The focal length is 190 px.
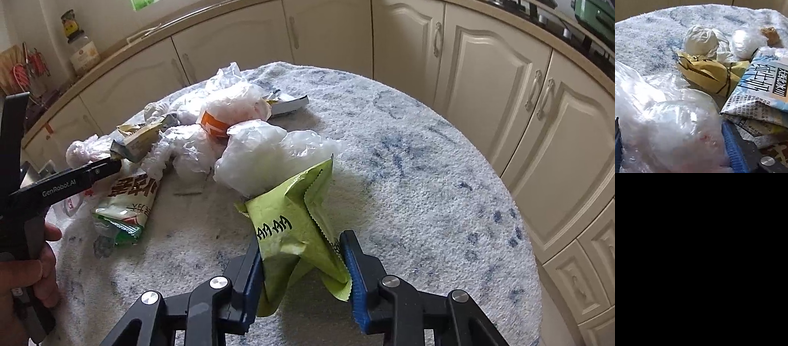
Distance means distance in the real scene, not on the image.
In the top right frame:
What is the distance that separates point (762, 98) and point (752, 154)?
0.048 meters

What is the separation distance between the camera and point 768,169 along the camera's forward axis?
0.250ft

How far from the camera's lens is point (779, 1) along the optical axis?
89.3cm

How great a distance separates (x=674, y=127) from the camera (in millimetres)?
95

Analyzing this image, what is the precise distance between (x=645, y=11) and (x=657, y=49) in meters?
0.696

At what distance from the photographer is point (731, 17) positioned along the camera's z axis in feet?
0.914

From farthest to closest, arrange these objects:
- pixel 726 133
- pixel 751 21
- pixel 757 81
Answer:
pixel 751 21, pixel 757 81, pixel 726 133

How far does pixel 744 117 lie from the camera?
0.125m

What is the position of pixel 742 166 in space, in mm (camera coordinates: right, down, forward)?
(19, 36, 83)

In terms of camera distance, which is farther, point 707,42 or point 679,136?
point 707,42

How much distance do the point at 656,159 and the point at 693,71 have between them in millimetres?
78

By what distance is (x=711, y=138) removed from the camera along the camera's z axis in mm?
99

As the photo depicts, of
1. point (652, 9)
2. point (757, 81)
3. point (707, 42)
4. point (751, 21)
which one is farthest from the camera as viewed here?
point (652, 9)

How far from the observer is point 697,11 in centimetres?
27.4

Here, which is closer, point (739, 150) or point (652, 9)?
point (739, 150)

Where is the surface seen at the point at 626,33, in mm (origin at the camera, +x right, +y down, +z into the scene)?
(-89, -63, 216)

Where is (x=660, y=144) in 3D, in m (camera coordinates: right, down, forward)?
(-0.019, 0.029, 0.092)

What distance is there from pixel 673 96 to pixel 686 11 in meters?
0.191

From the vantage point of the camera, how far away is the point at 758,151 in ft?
0.297

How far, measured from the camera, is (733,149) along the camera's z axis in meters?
0.096

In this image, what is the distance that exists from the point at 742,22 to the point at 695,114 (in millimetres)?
213

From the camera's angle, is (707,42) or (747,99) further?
(707,42)

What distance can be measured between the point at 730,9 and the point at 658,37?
140mm
